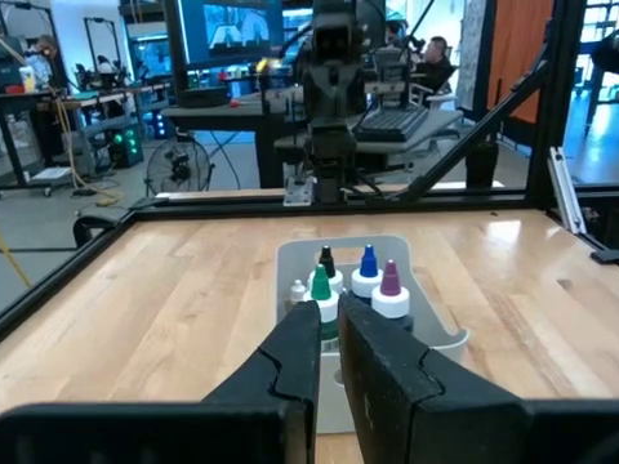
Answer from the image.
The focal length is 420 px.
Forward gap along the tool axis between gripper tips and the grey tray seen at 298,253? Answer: About 316 mm
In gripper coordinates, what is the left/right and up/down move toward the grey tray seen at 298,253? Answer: Right: 2 mm / down: 113 mm
